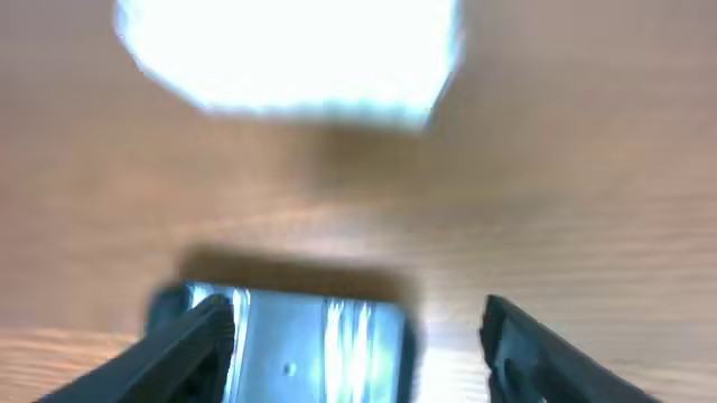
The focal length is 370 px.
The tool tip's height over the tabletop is 0.178 m.
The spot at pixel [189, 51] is 0.063 m above the tabletop.
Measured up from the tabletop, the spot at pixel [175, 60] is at 0.055 m.
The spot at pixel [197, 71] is 0.041 m above the tabletop.
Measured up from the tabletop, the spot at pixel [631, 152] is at 0.000 m.
